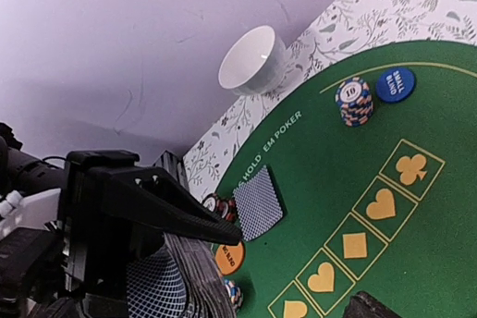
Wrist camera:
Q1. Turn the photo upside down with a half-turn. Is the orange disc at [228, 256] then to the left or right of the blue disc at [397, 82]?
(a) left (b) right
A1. (b) right

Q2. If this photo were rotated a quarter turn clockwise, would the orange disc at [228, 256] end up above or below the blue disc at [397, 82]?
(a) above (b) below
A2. (a) above

